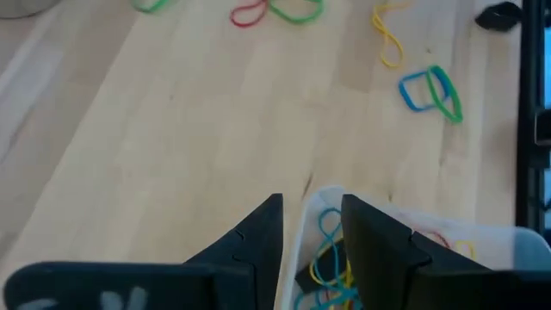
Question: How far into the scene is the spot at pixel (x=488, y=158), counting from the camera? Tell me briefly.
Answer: Maybe 318 millimetres.

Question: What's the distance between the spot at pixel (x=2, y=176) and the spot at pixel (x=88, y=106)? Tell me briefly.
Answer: approx 97 millimetres

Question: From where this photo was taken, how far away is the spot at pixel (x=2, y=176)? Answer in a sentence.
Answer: It's 256 millimetres away.

